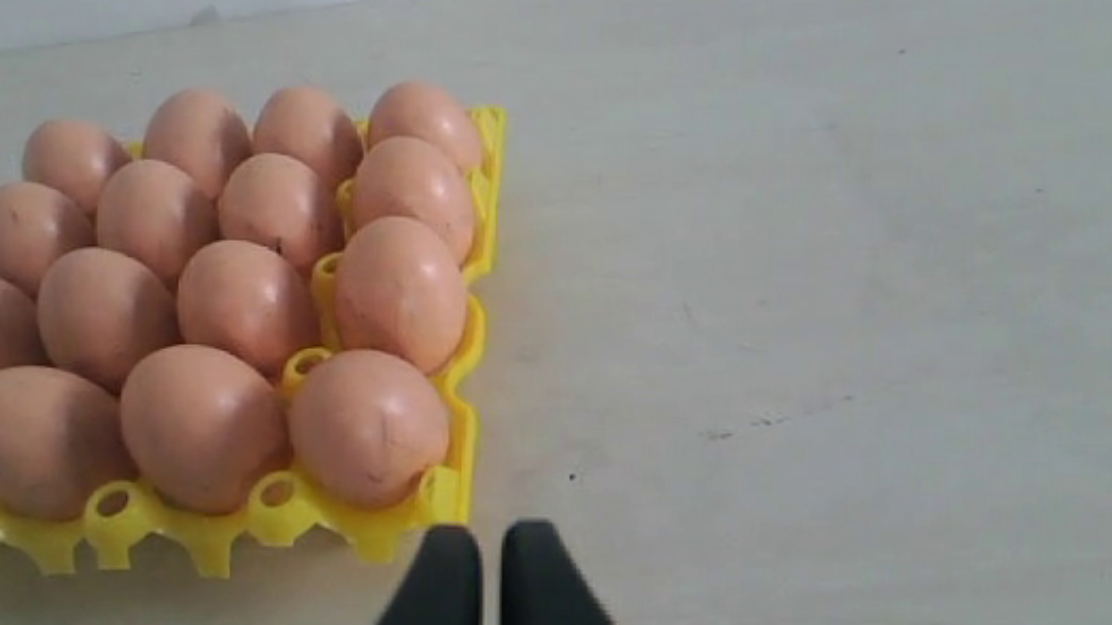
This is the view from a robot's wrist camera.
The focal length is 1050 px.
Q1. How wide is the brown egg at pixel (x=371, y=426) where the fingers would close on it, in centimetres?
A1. 4.4 cm

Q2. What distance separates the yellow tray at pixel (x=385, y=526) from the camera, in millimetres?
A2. 291 mm

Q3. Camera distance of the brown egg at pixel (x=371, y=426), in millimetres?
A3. 282 mm

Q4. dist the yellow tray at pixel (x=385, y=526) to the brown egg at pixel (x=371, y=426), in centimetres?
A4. 3.0 cm

